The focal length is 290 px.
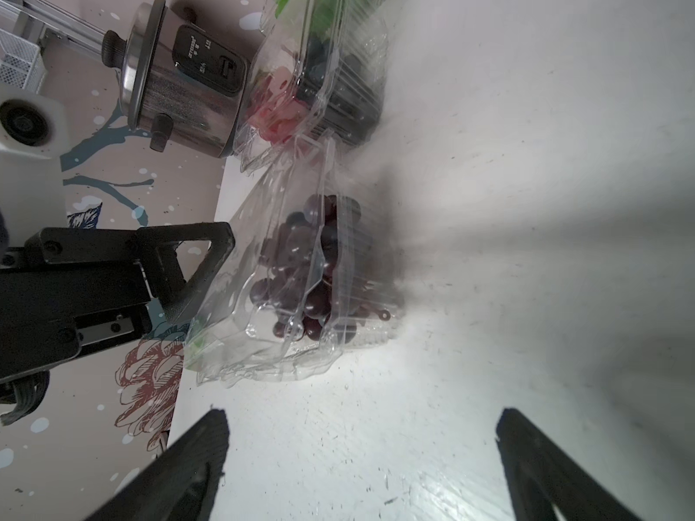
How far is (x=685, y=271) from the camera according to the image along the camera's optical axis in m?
0.089

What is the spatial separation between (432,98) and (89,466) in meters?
0.865

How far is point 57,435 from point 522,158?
863 mm

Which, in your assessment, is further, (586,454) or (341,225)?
(341,225)

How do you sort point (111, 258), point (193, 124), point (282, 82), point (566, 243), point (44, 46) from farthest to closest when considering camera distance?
point (44, 46) > point (193, 124) > point (282, 82) > point (111, 258) > point (566, 243)

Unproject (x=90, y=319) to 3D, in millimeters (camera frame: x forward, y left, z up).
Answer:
(183, 153, -33)

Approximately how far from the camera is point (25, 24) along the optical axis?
0.551 m

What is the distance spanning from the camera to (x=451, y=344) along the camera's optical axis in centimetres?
15.2

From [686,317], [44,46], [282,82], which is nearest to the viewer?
[686,317]

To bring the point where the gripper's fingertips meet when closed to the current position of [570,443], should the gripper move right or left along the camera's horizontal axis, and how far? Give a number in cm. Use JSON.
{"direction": "right", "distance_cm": 7.8}

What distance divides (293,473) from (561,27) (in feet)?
1.067

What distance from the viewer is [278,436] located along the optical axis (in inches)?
10.85

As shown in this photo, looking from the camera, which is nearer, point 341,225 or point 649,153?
point 649,153

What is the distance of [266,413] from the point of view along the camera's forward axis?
0.302 metres

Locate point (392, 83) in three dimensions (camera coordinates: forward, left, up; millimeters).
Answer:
(237, -37, 135)

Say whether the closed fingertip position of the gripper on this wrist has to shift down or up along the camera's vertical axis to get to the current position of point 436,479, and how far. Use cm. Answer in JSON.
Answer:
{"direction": "down", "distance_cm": 5.3}

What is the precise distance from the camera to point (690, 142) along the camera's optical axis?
0.304ft

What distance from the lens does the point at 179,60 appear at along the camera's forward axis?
1.508ft

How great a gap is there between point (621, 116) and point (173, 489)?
18.5cm

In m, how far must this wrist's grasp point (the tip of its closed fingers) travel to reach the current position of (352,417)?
0.118

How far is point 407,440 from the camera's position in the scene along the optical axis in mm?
163

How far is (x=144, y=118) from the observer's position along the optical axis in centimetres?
49.4

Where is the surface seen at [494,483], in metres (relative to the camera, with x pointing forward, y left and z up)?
(0.124, -0.064, -0.090)

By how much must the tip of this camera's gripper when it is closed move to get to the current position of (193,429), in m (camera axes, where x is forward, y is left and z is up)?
(-0.011, 0.048, 0.006)

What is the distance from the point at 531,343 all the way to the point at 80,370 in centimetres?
79.9

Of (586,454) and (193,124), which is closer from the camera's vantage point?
(586,454)

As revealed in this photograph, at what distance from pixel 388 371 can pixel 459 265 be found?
0.076 metres
